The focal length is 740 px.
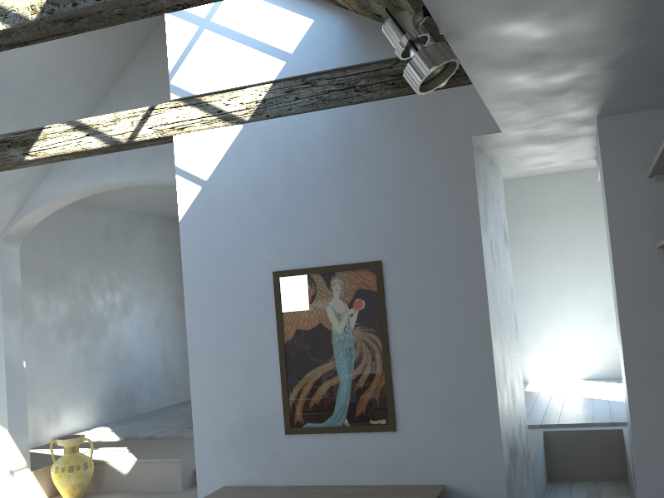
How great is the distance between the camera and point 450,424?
4381 mm

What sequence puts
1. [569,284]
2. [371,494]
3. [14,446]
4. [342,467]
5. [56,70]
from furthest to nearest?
[569,284] → [14,446] → [56,70] → [342,467] → [371,494]

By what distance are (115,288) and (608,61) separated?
339 inches

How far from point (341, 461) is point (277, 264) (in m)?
1.30

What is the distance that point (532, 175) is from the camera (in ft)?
34.6

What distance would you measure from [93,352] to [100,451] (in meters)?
2.14

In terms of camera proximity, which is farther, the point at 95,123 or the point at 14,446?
the point at 14,446

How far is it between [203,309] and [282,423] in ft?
3.04

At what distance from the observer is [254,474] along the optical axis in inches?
189

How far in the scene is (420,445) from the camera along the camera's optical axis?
4435 mm

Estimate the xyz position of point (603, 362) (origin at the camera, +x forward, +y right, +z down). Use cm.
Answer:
(1010, 376, 156)

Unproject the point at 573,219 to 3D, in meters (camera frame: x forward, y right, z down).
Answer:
(10.32, 3.41, -0.42)

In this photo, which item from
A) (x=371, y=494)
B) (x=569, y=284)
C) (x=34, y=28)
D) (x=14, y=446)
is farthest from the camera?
(x=569, y=284)

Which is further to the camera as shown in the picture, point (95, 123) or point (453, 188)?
point (95, 123)

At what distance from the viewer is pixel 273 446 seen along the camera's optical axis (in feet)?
15.6

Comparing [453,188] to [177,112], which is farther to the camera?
[177,112]

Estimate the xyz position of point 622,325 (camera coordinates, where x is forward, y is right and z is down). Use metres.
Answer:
(4.08, 1.62, 0.43)

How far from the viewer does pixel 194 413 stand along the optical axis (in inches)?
195

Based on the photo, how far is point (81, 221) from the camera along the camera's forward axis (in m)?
9.94

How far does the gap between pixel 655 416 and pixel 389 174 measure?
81.3 inches

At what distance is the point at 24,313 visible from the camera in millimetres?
8798

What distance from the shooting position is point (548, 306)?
10.4m

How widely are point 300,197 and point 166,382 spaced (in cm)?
747
